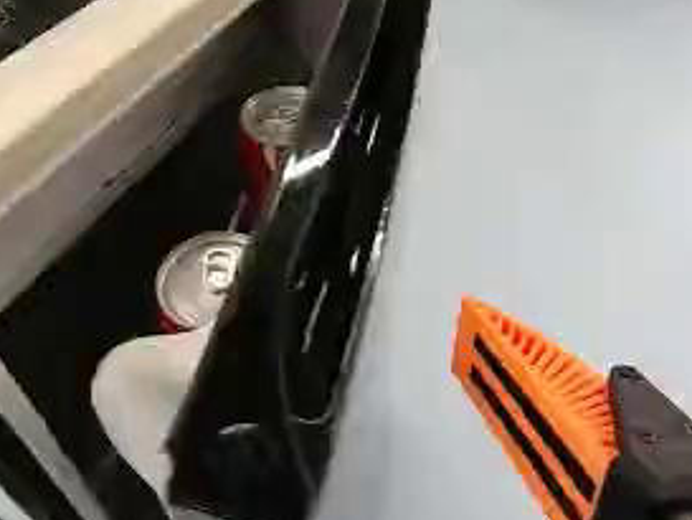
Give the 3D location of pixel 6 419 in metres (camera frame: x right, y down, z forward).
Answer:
(-0.152, 0.073, 0.260)

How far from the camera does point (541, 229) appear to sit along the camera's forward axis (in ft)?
4.170

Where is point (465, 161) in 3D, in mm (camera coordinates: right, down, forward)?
(255, -222, 1392)

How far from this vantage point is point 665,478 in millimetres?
131

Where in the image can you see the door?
(340,199)

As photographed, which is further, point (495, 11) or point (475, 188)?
point (495, 11)

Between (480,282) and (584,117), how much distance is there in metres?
0.572

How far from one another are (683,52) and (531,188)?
0.691 metres

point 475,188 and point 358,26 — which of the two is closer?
point 358,26

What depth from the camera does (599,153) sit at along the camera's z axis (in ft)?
4.641

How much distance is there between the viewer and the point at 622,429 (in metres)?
0.139

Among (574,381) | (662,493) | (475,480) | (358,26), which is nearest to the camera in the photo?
(662,493)

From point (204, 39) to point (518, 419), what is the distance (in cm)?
22.4

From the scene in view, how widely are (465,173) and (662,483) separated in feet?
4.192

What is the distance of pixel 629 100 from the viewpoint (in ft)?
5.051

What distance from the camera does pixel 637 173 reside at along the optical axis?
138.0 centimetres

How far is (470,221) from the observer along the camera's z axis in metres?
1.279

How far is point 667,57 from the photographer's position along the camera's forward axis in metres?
1.658
